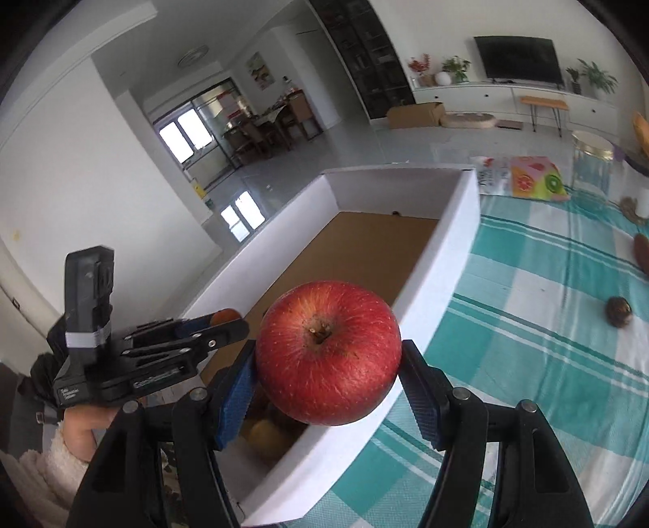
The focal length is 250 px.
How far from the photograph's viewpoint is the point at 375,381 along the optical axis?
8.6 centimetres

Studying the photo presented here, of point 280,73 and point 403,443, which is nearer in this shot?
point 403,443

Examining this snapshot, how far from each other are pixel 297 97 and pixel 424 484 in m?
4.339

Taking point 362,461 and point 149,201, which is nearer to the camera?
point 362,461

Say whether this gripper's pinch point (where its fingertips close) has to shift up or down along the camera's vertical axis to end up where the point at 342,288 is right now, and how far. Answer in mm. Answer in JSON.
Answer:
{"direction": "up", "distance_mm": 33}

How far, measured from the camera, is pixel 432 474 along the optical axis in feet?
0.537

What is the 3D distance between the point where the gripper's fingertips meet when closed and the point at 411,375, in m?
0.053

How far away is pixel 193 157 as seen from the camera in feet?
13.179

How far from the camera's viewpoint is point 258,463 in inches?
8.86

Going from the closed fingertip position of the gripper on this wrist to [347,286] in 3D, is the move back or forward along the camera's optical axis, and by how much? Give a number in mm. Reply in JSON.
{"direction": "back", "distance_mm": 26}

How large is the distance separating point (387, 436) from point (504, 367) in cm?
13.9

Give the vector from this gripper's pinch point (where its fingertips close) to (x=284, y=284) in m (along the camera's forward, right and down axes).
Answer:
(0.312, -0.080, -0.029)

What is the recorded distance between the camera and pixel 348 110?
146.07 inches

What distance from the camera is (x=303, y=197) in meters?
0.458

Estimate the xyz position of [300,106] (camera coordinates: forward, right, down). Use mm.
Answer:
(3281, -446, -2760)

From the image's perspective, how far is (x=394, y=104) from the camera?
2.448 metres

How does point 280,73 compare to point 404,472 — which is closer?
point 404,472

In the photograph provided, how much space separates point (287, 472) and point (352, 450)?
8.2cm

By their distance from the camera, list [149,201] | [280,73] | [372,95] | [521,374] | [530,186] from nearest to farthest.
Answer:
[521,374] → [530,186] → [149,201] → [372,95] → [280,73]

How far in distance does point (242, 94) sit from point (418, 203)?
5497 millimetres

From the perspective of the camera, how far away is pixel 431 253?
8.47 inches

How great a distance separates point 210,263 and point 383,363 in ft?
6.931

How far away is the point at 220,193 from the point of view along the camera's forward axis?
3798 mm

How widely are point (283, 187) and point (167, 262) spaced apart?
4.628 feet

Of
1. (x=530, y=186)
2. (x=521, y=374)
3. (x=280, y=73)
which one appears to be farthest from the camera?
(x=280, y=73)

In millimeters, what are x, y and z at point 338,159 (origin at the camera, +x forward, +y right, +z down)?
(2387, 102, -1250)

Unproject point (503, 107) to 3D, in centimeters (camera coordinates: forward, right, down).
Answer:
(153.7, 170.0, -167.1)
